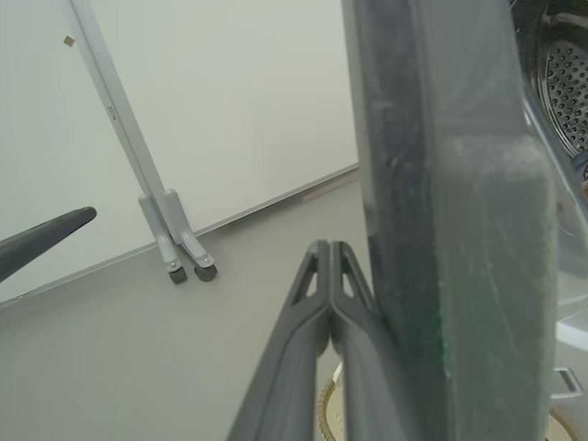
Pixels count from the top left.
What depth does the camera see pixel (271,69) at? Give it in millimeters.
981 mm.

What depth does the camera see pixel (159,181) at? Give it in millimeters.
1031 mm.

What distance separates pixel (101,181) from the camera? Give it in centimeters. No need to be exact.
100 cm.

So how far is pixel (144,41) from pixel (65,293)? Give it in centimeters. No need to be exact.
79 cm.

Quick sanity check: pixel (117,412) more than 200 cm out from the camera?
No.

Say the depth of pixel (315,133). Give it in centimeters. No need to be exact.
107 cm.

